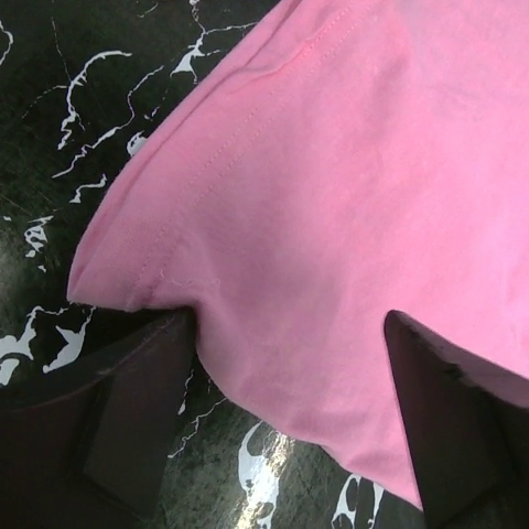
distance camera to the pink cloth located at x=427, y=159 - 201mm
lateral correction for the pink cloth - right: 64mm
